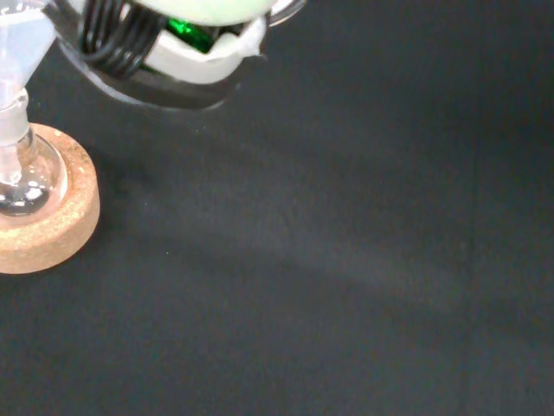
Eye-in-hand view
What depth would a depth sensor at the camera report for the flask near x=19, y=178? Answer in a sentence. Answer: It's 10.2in away.
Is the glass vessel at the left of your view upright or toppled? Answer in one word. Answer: Upright
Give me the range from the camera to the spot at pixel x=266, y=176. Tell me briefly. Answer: 13.7in or so.
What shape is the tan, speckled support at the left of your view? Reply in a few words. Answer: A thick round ring
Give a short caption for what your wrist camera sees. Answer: Glassware on a cork ring, dark surface
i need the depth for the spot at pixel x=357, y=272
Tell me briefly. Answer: Somewhere near 12.9in.
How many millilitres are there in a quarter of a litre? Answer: There are 250 millilitres in a quarter of a litre.
